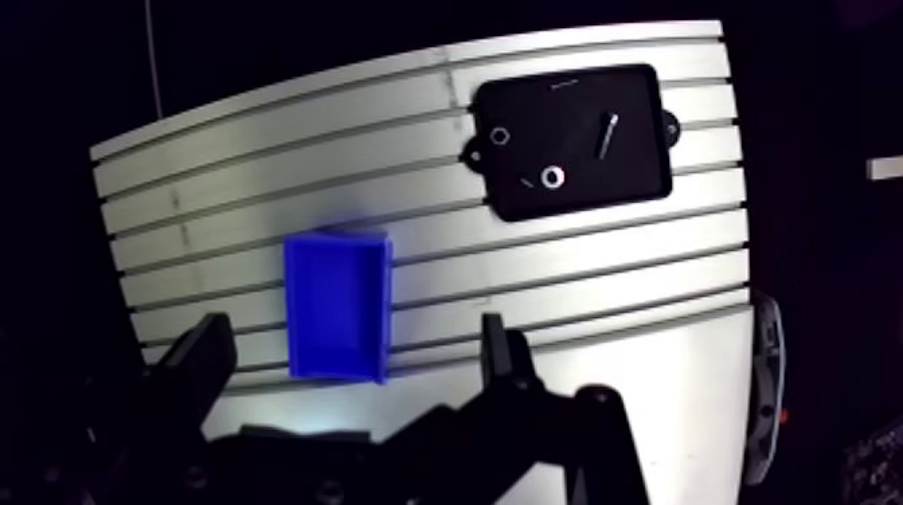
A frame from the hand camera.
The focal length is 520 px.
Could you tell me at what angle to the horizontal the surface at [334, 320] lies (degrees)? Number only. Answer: 3
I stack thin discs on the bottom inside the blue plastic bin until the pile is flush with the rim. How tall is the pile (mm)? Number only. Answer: 73
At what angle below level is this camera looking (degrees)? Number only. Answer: 79
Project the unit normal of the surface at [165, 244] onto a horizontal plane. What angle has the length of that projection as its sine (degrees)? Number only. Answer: 0
